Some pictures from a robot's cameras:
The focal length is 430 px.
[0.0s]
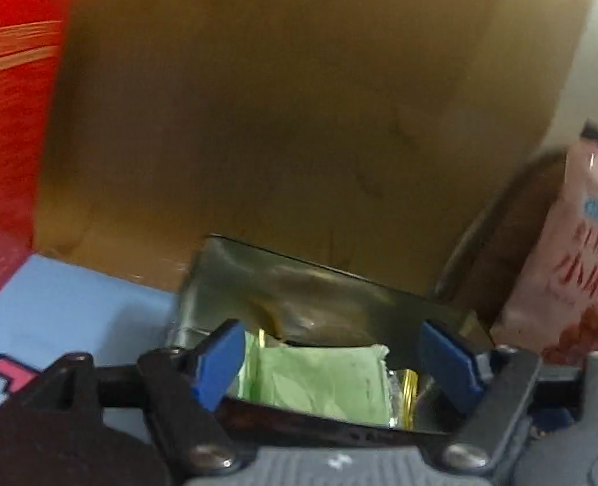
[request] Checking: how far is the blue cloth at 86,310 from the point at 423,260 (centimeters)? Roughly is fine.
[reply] 27
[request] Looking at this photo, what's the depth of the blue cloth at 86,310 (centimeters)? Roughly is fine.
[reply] 29
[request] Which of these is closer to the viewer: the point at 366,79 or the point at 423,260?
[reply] point at 366,79
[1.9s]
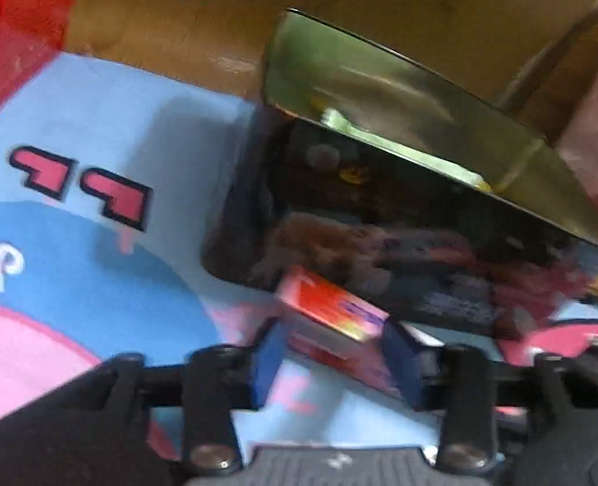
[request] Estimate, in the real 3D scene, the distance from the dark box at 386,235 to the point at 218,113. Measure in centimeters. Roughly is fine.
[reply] 15
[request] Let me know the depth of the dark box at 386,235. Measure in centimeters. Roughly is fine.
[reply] 16
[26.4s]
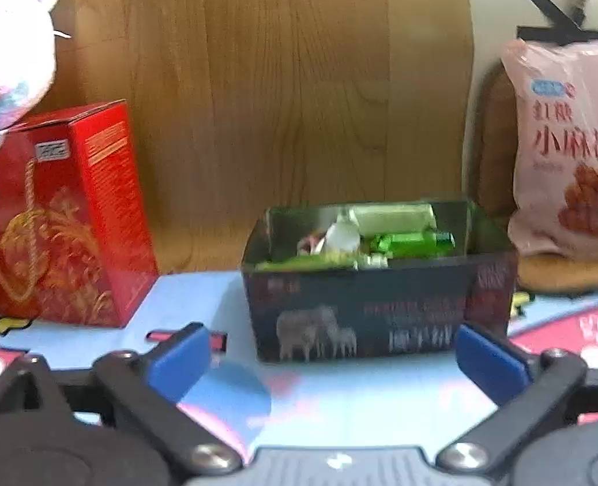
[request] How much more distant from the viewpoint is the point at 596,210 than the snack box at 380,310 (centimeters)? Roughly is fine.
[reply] 8
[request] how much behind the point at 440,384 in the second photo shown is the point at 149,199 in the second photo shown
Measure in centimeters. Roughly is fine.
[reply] 9
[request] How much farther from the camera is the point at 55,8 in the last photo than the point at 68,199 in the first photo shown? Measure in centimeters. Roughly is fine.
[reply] 6
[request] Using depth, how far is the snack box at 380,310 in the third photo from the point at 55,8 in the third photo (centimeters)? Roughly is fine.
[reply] 44
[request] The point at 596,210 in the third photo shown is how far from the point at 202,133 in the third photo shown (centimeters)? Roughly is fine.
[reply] 43
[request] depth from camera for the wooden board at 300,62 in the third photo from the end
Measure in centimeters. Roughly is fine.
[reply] 25
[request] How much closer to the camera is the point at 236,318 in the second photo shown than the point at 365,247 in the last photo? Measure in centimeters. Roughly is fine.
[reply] 19
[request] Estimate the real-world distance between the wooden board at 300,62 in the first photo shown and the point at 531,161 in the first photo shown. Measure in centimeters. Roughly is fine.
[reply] 19
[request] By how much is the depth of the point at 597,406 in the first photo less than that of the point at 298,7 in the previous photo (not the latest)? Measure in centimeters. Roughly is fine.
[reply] 21
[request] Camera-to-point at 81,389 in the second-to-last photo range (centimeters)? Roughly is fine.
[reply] 8
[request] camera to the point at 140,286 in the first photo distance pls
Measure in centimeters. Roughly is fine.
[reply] 33
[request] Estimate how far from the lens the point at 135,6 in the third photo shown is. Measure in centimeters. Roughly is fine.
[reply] 36
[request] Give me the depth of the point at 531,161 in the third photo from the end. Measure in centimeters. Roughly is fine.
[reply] 30
